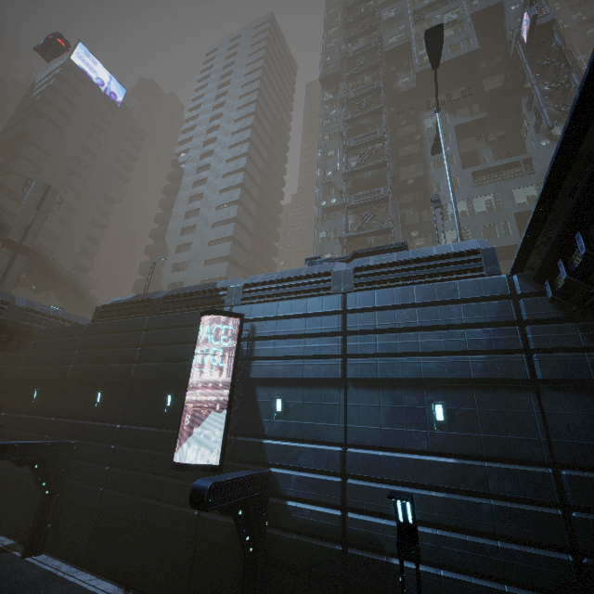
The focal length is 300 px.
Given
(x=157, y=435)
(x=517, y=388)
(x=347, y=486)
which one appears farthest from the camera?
(x=157, y=435)

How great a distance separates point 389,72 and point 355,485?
142 feet

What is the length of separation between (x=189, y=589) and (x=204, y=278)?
30.9 meters

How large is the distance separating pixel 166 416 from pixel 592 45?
8982 cm

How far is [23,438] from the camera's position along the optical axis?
1830 centimetres

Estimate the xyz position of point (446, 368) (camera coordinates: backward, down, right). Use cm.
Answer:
(-1010, 241, 510)

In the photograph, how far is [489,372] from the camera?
955 cm

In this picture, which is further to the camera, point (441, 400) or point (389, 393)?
point (389, 393)

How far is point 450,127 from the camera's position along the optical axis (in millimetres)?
31000

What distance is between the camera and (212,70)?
6091 cm

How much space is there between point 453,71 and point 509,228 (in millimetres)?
19545

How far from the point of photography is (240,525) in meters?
9.65

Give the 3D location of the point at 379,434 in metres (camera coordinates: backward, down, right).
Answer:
(-10.39, 4.82, 2.87)

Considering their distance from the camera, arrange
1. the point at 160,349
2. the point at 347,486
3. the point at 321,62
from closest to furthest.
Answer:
the point at 347,486 < the point at 160,349 < the point at 321,62

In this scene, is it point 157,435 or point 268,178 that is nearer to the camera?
point 157,435

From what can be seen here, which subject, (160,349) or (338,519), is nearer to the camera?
(338,519)

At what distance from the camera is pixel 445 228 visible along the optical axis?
2703cm

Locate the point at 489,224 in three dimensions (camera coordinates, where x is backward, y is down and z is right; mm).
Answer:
(-25531, -6263, 16555)

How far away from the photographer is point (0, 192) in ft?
139

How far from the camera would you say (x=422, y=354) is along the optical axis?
10656 mm

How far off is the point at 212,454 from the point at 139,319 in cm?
958

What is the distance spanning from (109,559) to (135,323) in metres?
11.2

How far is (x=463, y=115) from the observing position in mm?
31078
